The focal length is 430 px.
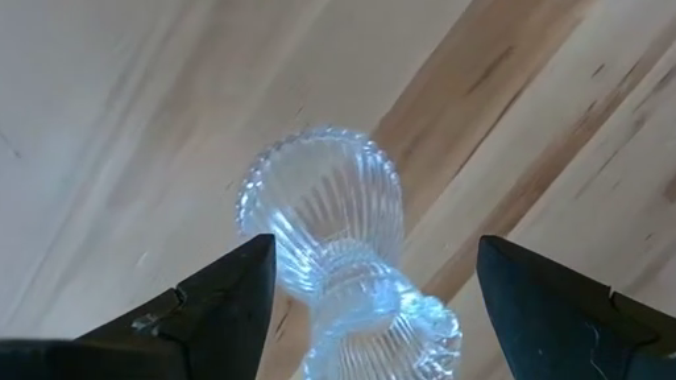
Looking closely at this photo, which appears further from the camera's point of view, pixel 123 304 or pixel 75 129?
pixel 123 304

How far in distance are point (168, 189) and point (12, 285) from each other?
7.4cm

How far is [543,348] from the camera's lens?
0.08 m

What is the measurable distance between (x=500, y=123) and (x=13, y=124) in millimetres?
187

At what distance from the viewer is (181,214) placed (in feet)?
0.56

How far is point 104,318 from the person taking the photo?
0.18 meters

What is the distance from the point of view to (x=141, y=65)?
0.487 feet

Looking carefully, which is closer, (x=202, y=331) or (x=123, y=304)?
(x=202, y=331)

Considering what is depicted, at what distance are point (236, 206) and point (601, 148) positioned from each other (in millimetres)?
171

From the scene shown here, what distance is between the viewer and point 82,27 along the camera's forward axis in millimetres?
140

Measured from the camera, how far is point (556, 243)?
0.711 feet

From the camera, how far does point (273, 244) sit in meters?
0.10

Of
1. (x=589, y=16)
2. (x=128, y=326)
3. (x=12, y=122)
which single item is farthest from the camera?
(x=589, y=16)

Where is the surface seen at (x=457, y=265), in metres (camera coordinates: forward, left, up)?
(0.209, -0.059, -0.037)

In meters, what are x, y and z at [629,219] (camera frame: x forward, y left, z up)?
(0.221, -0.153, -0.016)

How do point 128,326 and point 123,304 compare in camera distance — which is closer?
point 128,326

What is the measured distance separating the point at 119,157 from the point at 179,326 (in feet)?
0.38

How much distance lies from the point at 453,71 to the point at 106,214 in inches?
5.86

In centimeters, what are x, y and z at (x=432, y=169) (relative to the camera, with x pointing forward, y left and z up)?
(18.6, -4.1, 0.9)

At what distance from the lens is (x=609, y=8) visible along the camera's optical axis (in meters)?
0.18

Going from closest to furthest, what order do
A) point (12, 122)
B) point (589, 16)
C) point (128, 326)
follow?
point (128, 326) < point (12, 122) < point (589, 16)

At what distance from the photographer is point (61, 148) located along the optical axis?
15.3cm

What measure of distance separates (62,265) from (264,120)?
100 mm
